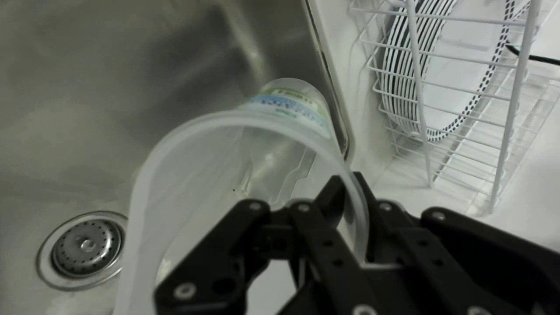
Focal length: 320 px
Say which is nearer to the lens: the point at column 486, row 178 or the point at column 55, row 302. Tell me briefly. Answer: The point at column 55, row 302, by the look of it.
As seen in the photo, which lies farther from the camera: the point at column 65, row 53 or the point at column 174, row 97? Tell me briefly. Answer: The point at column 174, row 97 is deeper.
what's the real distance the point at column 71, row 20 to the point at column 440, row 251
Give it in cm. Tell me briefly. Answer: Straight line: 37.4 centimeters.
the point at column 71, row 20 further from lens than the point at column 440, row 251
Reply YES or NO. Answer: YES
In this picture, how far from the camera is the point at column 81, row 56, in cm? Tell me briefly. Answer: Approximately 33.3 centimeters.
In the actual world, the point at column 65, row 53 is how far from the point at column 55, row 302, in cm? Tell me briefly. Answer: About 32.0 centimeters, straight-line.
